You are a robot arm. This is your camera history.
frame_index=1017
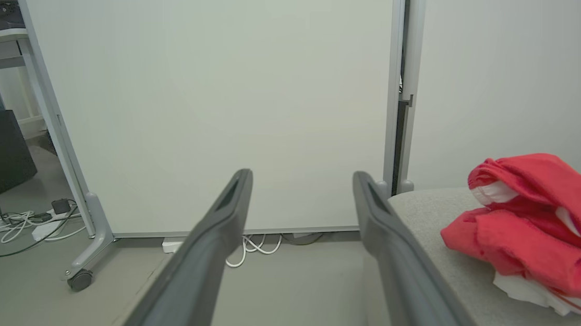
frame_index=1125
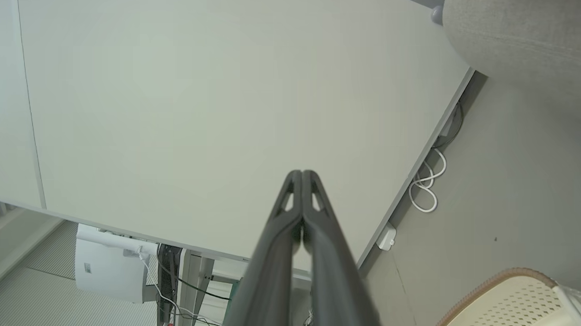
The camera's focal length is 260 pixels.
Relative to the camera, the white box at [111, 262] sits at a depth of 1.306 m.
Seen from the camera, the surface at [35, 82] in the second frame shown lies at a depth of 0.709 m.
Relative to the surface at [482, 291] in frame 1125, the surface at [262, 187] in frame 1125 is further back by 0.472 m.
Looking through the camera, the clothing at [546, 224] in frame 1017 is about 0.220 m away.
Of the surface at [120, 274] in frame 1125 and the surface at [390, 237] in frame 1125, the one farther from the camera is the surface at [120, 274] in frame 1125.
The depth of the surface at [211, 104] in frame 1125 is 0.726 m.
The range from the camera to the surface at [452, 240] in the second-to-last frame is 0.290 m.
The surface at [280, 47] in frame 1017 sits 0.664 m from the camera.
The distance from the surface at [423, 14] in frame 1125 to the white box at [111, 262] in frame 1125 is 1.669 m.
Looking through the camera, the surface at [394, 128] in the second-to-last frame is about 0.721 m away.
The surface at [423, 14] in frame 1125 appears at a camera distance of 0.602 m.
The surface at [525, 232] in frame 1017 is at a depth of 0.213 m.
